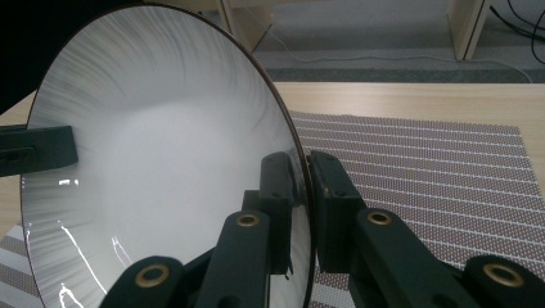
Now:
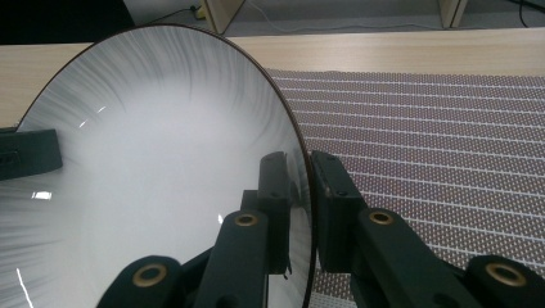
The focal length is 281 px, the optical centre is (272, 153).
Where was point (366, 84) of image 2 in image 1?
[375, 126]
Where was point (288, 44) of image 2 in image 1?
[311, 89]
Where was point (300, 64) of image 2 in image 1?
[320, 108]
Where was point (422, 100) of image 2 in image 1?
[419, 142]
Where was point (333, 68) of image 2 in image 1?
[348, 112]
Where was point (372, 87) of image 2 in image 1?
[379, 130]
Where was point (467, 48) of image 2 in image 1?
[459, 99]
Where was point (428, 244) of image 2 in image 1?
hidden
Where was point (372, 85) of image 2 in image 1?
[379, 128]
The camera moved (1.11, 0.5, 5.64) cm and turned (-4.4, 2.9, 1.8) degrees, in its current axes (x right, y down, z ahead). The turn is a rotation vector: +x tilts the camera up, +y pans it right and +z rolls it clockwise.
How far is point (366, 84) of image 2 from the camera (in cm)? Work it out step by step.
Match in image 1: (375, 126)
Lens distortion: small
With the camera's turn undone = (375, 126) rotated by (4.4, -2.9, -1.8) degrees = (359, 102)
Disparity in y = 102 - 84 = 18 px
Pixels from centre = 102 - 153 = -51 px
Depth = (focal length · move down - pixels from centre · move ahead) / disparity = (281 · 0.5 - (-51) · 5.64) / 18 = (140.5 - (-287.64)) / 18 = 428.14 / 18 = 23.8 cm
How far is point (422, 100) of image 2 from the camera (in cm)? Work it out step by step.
Match in image 1: (419, 142)
Lens distortion: small
With the camera's turn undone = (419, 142) rotated by (4.4, -2.9, -1.8) degrees = (401, 116)
Disparity in x = 401 - 422 = -21 px
Pixels from centre = 401 - 272 = 129 px
Depth = (focal length · move right - pixels from centre · move ahead) / disparity = (281 · 1.11 - 129 · 5.64) / (-21) = (311.91 - 727.56) / (-21) = -415.65 / (-21) = 19.8 cm
